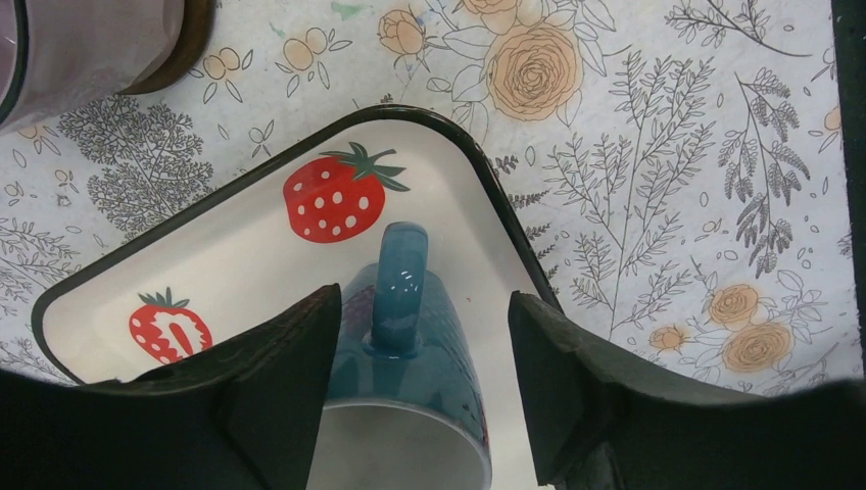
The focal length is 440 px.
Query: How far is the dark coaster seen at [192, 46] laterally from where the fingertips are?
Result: That's 9.6 cm left.
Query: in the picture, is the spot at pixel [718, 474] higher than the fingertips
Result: No.
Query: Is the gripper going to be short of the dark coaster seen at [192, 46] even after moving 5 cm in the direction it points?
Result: yes
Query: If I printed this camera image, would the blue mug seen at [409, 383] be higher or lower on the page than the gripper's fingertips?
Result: The blue mug seen at [409, 383] is lower in the camera image.
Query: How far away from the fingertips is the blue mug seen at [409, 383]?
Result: About 2.7 cm from the blue mug seen at [409, 383].
